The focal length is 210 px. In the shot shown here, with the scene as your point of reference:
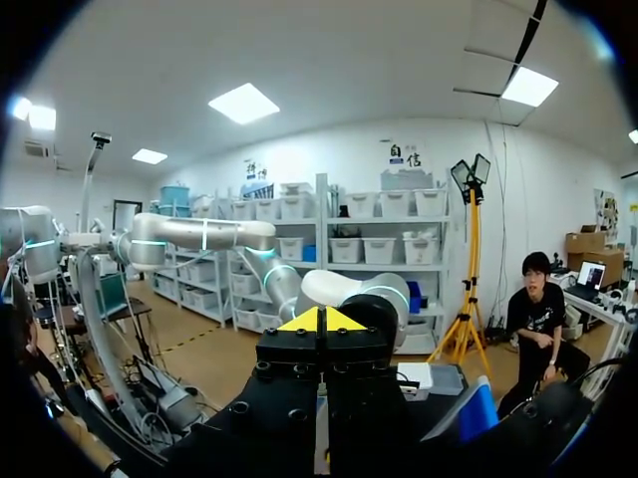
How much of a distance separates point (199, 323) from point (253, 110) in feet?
9.213

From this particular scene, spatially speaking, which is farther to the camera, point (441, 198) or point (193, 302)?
point (193, 302)

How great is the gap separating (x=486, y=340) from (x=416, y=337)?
39.23 inches

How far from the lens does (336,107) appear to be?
2067 millimetres

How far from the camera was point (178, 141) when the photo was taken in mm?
2516

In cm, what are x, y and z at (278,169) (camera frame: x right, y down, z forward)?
(-60.0, -84.2, 270.7)

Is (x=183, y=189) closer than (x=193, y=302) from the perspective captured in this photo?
No

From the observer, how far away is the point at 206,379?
4.160 feet

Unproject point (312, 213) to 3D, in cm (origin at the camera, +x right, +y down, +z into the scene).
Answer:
(-11.5, -20.1, 225.5)

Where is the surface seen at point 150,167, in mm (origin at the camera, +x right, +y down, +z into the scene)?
(-3765, -1403, 3260)

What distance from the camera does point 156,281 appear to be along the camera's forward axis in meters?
3.223

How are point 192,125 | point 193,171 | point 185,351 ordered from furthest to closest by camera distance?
1. point 193,171
2. point 192,125
3. point 185,351

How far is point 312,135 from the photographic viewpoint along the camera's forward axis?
8.364ft

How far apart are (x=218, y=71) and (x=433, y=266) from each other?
2.556 metres

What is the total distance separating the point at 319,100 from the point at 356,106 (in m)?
0.420

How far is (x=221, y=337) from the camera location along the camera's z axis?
2.087 meters

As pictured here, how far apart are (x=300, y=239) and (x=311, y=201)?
0.455 m

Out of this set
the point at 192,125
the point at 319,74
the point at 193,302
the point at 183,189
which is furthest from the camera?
the point at 183,189

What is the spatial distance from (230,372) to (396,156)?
281.4 cm

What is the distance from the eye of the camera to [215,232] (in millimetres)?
599

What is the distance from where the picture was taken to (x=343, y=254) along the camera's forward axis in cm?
192.1

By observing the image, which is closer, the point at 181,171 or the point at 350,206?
the point at 350,206

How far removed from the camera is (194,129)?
2280 mm
